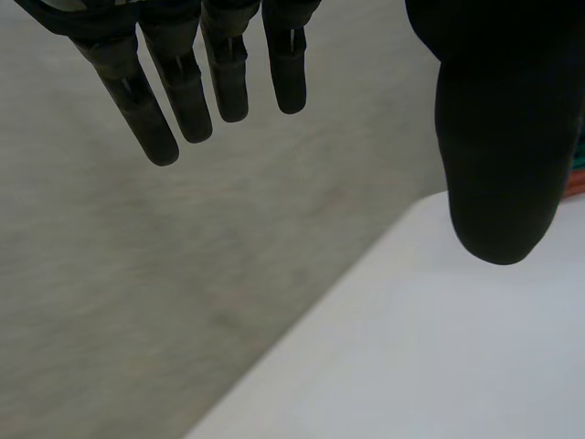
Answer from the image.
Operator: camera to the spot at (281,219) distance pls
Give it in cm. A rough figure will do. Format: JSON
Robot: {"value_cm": 75}
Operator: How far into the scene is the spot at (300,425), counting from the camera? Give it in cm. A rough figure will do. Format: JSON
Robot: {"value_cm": 45}
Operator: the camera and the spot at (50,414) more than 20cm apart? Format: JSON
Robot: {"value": true}
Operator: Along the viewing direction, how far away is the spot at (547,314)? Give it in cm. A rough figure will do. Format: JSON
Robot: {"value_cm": 38}
